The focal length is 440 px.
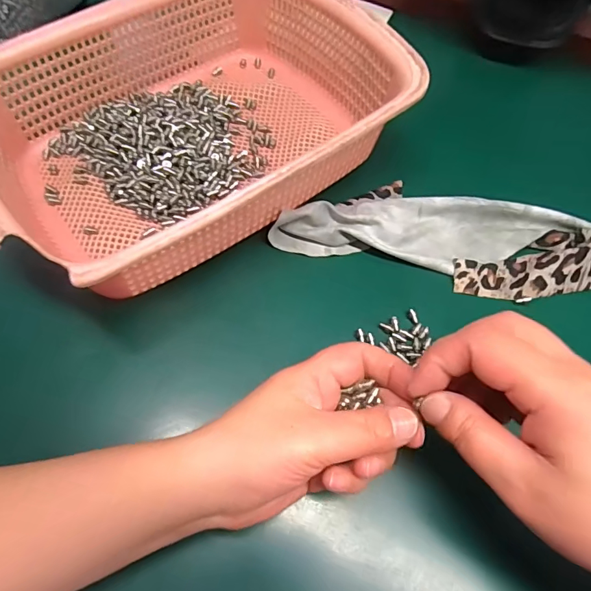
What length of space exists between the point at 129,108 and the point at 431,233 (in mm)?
265

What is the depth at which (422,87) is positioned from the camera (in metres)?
0.298

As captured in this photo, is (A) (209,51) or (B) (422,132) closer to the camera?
(A) (209,51)

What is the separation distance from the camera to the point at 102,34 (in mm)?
337

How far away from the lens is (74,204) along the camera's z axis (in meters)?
0.320

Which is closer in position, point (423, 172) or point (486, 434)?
point (486, 434)

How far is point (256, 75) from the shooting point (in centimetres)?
40.5

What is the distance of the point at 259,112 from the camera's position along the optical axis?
0.386 m

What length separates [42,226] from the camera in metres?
0.304

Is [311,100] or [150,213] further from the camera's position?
[311,100]

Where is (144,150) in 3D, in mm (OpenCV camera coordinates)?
(-117, -112, 334)

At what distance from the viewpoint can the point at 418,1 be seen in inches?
17.96

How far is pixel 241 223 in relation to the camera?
0.944 ft

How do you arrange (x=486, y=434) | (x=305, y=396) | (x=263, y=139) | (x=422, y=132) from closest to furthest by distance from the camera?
1. (x=486, y=434)
2. (x=305, y=396)
3. (x=263, y=139)
4. (x=422, y=132)

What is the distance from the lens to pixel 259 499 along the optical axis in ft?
0.643

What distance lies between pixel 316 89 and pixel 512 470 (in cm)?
33.1

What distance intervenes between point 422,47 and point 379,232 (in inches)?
10.75

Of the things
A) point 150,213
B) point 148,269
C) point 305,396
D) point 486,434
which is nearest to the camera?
point 486,434

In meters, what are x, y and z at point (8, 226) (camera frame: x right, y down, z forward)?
(-0.157, -0.038, 0.229)

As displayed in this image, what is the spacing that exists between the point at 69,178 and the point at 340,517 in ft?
0.999

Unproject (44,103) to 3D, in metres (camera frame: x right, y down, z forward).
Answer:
(-0.197, -0.150, 0.334)

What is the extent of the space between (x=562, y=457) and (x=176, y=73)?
1.311 ft

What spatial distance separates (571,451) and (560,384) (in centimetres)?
2.5
